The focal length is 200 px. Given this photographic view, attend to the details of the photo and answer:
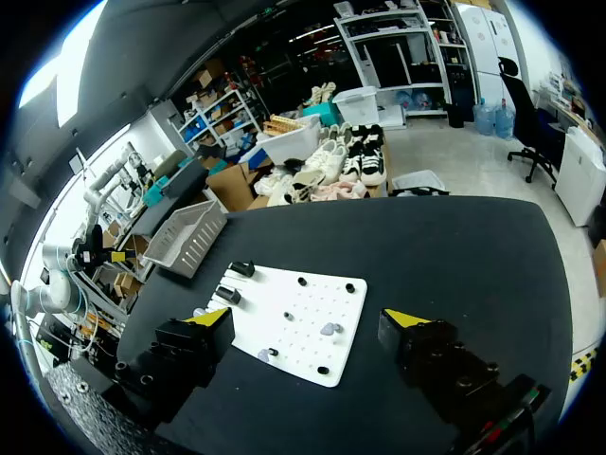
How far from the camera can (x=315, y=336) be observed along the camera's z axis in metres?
0.250

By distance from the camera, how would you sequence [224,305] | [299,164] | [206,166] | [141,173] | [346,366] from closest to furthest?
[346,366] → [224,305] → [299,164] → [141,173] → [206,166]

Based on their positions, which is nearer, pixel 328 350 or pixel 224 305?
pixel 328 350

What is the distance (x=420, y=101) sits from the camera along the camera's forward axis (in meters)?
1.967

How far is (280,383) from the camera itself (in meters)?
0.225

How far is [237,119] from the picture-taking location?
316.8 centimetres

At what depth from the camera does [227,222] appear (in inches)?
23.02

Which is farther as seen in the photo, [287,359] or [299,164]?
[299,164]

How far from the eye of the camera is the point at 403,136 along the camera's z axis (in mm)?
2046

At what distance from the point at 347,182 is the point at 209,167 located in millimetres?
3299

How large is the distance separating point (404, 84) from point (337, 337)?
3.041 meters

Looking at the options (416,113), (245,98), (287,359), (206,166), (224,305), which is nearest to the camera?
(287,359)

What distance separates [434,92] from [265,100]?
112.12 inches

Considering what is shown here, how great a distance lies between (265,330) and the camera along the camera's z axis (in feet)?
0.931

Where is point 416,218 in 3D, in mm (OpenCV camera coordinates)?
(193, -35, 317)

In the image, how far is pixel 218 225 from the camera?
556mm

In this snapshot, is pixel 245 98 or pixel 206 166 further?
pixel 206 166

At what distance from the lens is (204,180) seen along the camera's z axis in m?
1.410

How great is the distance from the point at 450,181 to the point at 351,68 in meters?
2.609

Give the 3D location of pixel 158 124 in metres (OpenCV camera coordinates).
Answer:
(-3.622, -2.767, 3.270)

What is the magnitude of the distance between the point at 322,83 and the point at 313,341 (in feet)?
12.384

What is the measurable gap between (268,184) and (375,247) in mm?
892

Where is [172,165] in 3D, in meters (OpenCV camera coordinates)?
(-2.485, -1.345, 2.913)
